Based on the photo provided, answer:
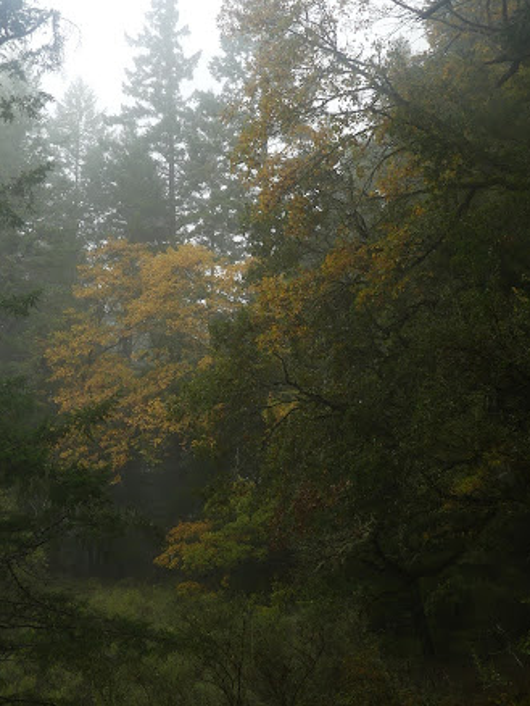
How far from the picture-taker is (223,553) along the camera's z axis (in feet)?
44.7

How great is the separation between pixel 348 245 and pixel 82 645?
243 inches

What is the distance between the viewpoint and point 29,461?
7.57 m

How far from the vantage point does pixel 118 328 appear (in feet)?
63.7

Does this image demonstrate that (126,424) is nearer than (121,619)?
No

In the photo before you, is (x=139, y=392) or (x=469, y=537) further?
(x=139, y=392)

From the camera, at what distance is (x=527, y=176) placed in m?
7.17

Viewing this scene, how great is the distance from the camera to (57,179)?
27712 millimetres

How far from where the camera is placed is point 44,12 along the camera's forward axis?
751 cm

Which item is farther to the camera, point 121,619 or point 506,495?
point 121,619

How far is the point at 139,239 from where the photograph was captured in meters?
24.3

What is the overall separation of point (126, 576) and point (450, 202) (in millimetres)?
16537

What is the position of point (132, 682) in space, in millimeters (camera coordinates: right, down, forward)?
(-2024, 5014, 10047)

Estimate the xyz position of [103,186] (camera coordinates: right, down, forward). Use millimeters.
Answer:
(-6601, -6840, 25391)

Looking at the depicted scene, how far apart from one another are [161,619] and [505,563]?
804 cm

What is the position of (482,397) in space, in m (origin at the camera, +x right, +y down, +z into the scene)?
(2.01, 0.40, 5.93)

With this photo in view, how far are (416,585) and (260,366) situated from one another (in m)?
4.10

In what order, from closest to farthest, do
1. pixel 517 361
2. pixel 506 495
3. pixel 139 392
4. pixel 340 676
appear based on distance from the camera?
1. pixel 517 361
2. pixel 506 495
3. pixel 340 676
4. pixel 139 392

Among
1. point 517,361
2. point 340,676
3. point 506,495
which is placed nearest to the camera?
point 517,361

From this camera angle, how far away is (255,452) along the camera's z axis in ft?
32.0

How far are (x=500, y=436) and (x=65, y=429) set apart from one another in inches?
207

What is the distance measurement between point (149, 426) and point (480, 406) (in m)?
12.2

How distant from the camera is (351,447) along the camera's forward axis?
26.7 ft
